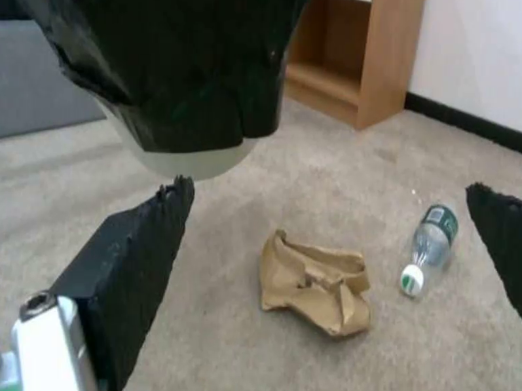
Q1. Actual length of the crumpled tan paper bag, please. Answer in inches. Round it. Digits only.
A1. 6

